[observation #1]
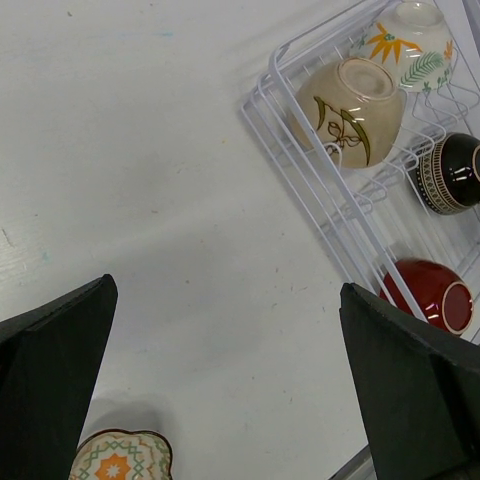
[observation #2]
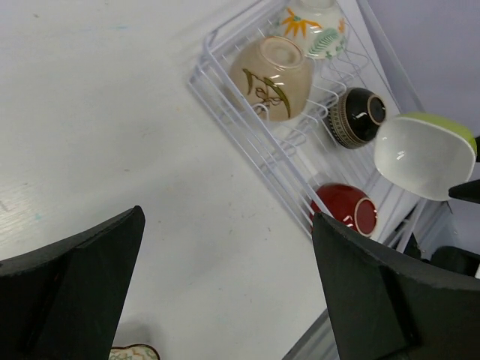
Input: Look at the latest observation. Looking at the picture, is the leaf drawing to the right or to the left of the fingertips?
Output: right
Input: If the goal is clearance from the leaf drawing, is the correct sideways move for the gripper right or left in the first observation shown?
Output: left
